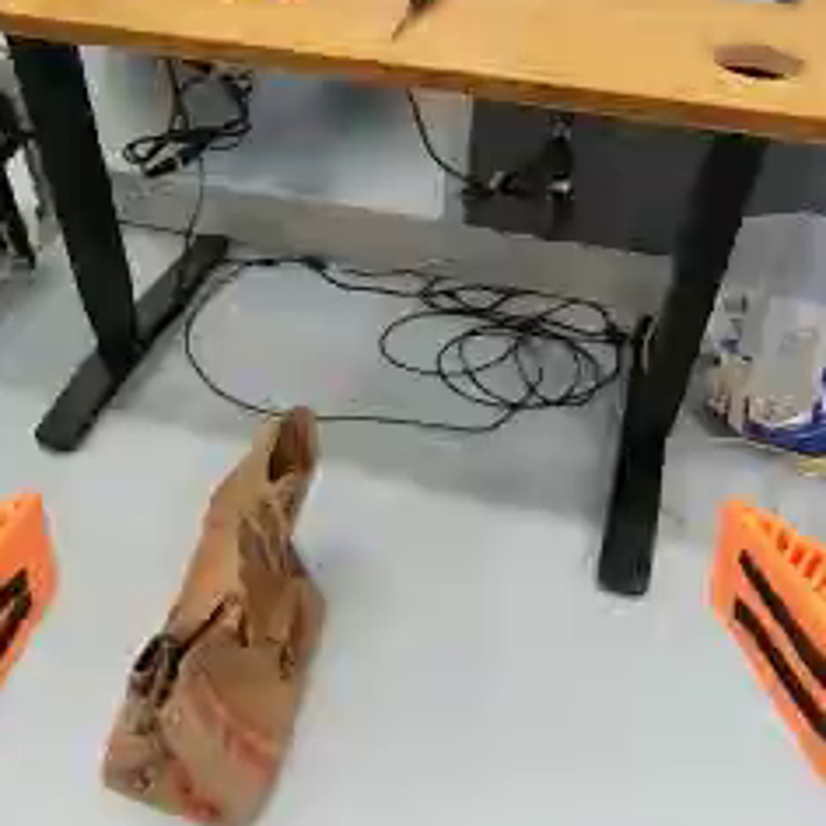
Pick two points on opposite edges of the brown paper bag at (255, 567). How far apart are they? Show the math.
Real size ≈ 44.6 cm
Edges: (176, 809), (307, 414)
Apparent size = √((307 - 176)² + (809 - 414)²) = 416 px
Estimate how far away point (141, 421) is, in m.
1.366
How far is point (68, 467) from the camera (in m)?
1.295
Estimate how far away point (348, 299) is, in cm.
162.4
